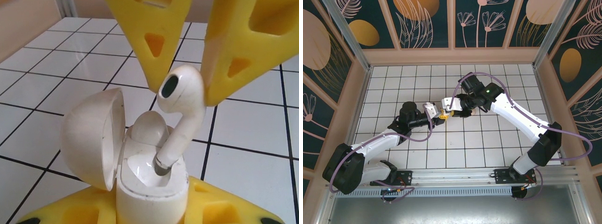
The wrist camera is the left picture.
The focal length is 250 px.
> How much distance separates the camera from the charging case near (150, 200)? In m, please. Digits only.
0.061
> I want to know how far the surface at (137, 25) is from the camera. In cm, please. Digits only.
6.1
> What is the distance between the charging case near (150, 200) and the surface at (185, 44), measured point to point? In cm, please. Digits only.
52.5
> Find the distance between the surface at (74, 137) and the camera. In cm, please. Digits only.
6.5
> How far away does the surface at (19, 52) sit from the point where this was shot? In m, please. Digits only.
0.599
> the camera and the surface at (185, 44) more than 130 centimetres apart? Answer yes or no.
no
